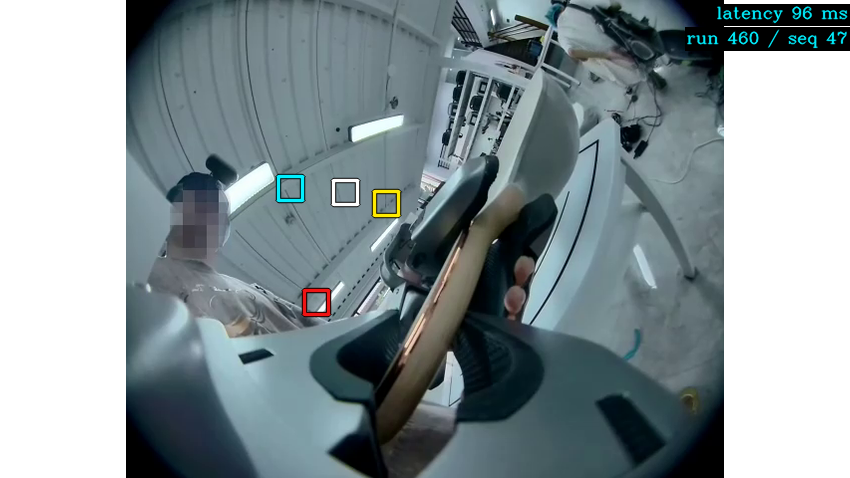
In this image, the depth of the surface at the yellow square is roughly 12.4 ft.
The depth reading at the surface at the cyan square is 4.5 ft.
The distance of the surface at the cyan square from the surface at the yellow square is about 8.2 ft.
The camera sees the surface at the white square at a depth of 7.5 ft.
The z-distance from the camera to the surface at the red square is 8.7 ft.
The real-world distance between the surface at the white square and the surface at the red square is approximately 7.8 ft.
